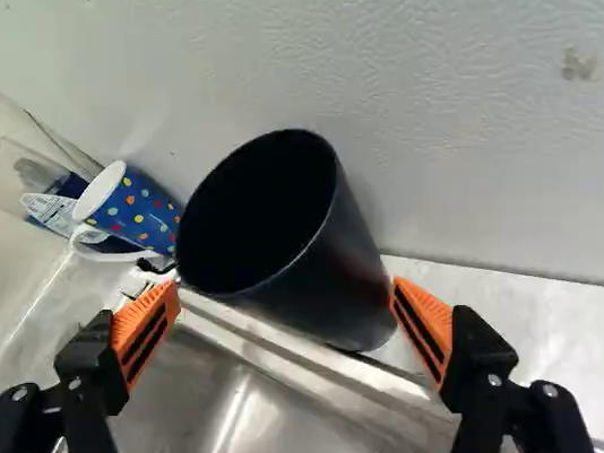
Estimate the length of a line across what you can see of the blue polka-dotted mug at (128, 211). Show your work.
Actual size: about 8.5 cm
Endpoints: (121, 237), (140, 172)
Size in pixels = sqrt((140 - 121)^2 + (237 - 172)^2) = 68 px
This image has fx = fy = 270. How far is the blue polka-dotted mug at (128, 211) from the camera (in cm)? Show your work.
Depth = focal length * actual size / size in pixels = 270 * 8.5 / 68 = 33.8 cm
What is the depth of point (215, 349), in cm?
30.8
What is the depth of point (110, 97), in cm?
22.1
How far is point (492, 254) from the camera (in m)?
0.192
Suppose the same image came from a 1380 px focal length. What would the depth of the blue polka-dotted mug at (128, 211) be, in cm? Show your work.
Depth = focal length * actual size / size in pixels = 1380 * 8.5 / 68 = 172.5 cm
